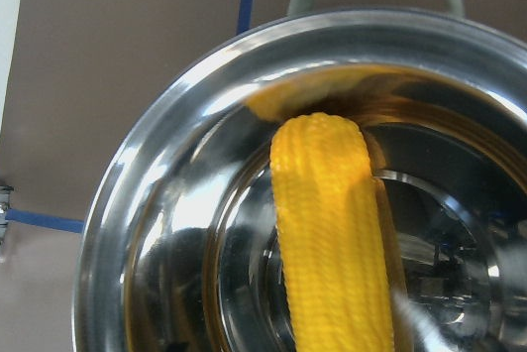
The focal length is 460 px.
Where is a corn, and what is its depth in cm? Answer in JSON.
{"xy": [328, 224], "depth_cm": 20.9}
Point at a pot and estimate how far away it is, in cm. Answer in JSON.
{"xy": [486, 136], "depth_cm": 20.0}
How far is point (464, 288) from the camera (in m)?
0.246
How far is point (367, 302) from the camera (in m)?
0.209
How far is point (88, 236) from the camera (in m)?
0.214
